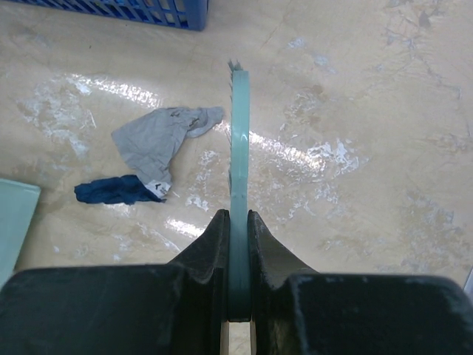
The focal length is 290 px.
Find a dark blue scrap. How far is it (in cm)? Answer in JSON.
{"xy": [126, 188], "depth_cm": 35.1}
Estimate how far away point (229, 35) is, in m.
0.353
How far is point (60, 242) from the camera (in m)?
0.365
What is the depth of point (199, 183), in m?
0.365
